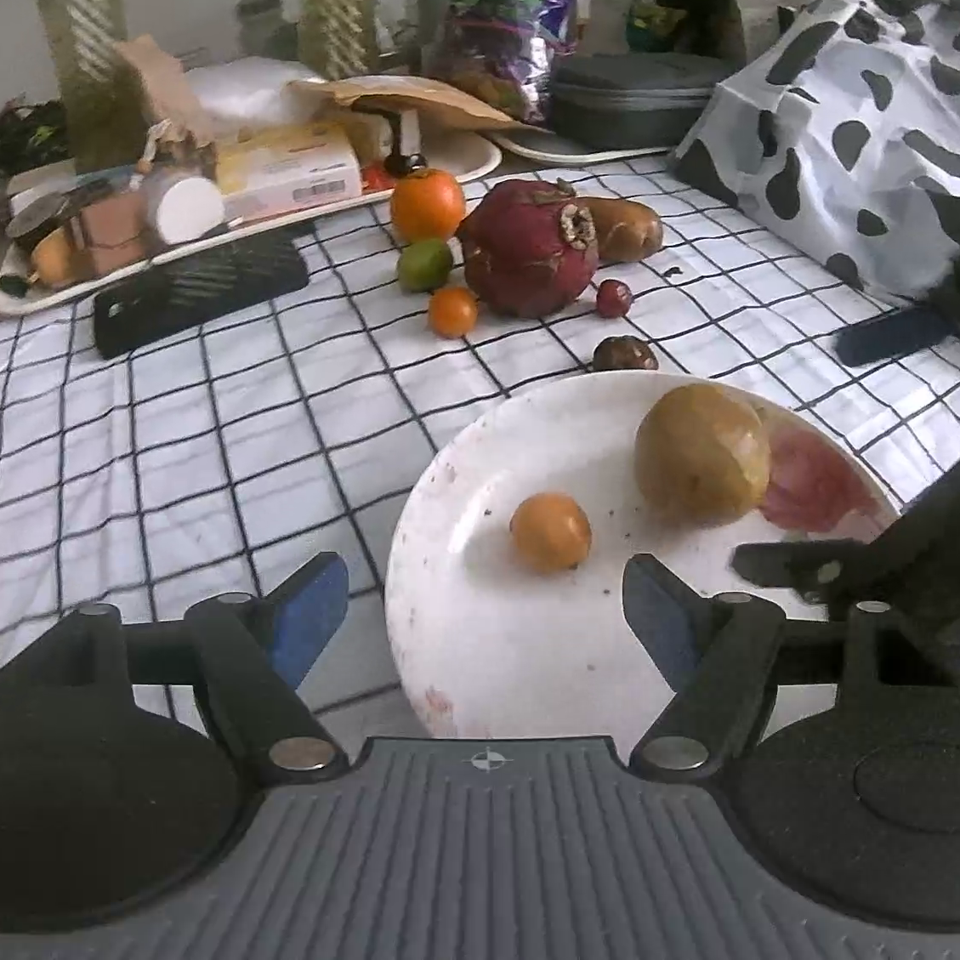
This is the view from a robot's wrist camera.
Q1. is there a white round plate here
A1. Yes

Q2. Give a pixel on a small round orange citrus fruit, and its distance along the optical axis in centimeters.
A2. (549, 531), 22 centimeters

